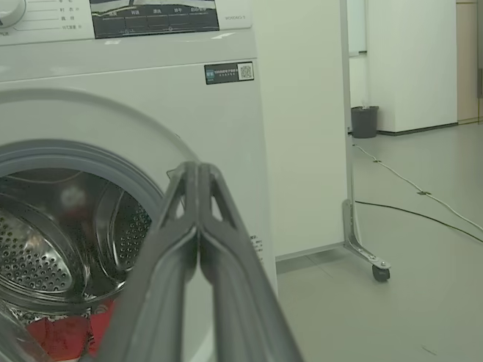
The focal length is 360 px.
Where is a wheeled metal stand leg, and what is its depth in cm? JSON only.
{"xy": [351, 240], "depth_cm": 117.2}
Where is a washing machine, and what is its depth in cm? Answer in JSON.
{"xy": [22, 82], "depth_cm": 35.6}
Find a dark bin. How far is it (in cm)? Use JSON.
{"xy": [361, 114], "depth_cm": 278.6}
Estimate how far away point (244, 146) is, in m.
0.437
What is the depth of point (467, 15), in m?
2.768
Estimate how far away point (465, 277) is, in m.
1.005
